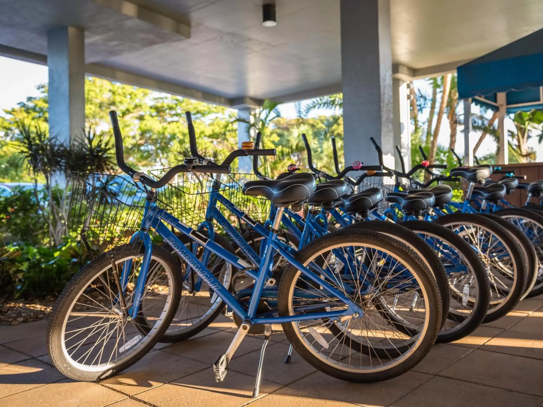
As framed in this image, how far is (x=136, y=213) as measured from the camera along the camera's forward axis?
2417mm

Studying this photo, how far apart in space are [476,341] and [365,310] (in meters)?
0.94

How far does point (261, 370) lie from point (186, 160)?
1.01 meters

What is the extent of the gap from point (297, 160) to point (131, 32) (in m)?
3.49

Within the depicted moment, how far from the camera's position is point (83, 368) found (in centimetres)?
236

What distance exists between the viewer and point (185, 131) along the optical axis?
20.3 meters

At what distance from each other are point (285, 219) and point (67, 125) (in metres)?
6.76

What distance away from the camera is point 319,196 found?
261 centimetres

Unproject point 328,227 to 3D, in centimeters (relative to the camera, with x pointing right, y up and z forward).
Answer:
(38, -16, 333)

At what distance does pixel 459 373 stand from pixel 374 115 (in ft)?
14.9

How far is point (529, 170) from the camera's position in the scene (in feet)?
22.9

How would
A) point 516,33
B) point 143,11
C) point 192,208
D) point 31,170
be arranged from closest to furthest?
point 192,208 < point 31,170 < point 143,11 < point 516,33

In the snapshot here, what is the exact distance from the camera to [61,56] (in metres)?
8.43

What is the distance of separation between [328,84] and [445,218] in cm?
1166

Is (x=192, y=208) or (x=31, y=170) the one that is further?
(x=31, y=170)

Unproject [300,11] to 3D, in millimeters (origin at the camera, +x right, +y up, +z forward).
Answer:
(480, 3126, 8184)

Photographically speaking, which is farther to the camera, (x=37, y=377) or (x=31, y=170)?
(x=31, y=170)

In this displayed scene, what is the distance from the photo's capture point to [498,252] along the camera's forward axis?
331cm

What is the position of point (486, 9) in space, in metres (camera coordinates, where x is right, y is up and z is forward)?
(3.54, 3.20, 8.27)

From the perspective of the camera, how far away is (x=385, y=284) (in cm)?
238

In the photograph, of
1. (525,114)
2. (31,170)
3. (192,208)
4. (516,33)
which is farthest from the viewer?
(525,114)

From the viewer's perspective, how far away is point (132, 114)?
66.3ft

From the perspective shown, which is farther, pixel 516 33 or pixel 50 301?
pixel 516 33
